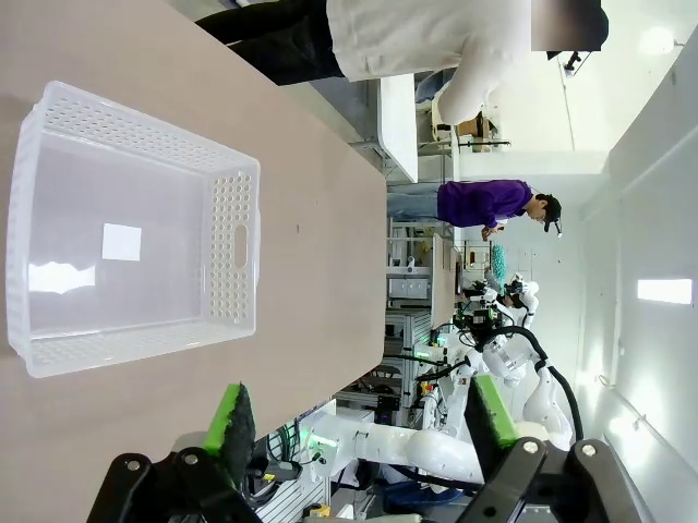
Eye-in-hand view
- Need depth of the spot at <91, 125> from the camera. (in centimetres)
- 28.2 centimetres
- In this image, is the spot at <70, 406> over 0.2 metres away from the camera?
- yes
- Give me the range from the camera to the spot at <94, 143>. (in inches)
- 12.4 inches
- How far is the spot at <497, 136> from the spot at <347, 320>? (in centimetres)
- 381.2 centimetres
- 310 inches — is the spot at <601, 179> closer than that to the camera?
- yes
